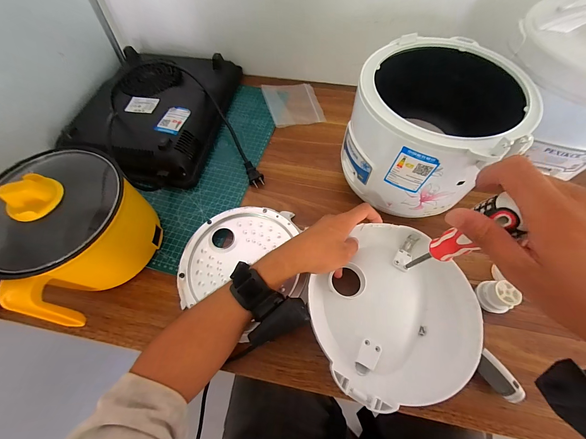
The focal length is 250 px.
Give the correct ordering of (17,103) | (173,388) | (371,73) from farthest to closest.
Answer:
(17,103) > (371,73) > (173,388)

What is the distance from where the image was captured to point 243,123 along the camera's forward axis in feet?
1.703

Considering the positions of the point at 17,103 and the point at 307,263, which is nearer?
the point at 307,263

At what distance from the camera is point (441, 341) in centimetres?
30.6

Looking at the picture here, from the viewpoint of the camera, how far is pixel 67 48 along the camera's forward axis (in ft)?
1.527

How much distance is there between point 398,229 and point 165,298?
0.346 m

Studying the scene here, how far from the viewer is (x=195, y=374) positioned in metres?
0.265

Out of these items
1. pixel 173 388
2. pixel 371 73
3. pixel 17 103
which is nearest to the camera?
pixel 173 388

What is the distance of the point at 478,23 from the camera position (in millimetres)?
435

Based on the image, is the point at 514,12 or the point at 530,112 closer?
the point at 530,112

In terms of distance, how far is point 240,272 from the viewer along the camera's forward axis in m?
0.278

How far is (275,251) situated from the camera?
0.979 feet

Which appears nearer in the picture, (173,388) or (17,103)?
(173,388)

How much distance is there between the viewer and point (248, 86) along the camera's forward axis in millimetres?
572

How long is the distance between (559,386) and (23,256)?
55.6cm

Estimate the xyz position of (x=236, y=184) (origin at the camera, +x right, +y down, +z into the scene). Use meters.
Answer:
(-0.101, -0.064, 0.452)

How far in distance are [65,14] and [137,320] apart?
557 mm

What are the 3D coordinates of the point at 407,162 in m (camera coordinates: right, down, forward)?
(0.135, -0.067, 0.295)

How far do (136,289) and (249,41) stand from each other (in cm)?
58.2

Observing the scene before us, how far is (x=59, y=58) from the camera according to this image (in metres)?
0.453

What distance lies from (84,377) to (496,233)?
32.47 inches

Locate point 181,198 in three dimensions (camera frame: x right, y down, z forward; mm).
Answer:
(-196, -38, 440)

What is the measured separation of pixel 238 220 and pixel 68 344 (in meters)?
0.493
